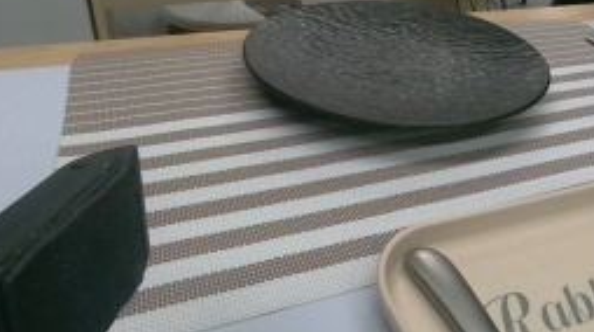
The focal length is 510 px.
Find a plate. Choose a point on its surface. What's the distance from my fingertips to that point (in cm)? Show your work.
Where the fingertips would meet: at (377, 161), depth ≈ 11.2 cm
Plate: at (380, 61), depth ≈ 36.5 cm
Ahead = object depth − fingertip depth = 36.5 − 11.2 = 25.3 cm
Right of the fingertips ≈ 2.6 cm
Down from the fingertips ≈ -5.7 cm
Straight-line distance = √(ahead² + right² + down²) = √(25.3² + 2.6² + (-5.7)²) = 26.1 cm
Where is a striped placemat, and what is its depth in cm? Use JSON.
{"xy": [286, 188], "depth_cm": 25.0}
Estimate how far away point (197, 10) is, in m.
1.833
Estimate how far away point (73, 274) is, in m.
0.066
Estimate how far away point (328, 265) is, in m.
0.209
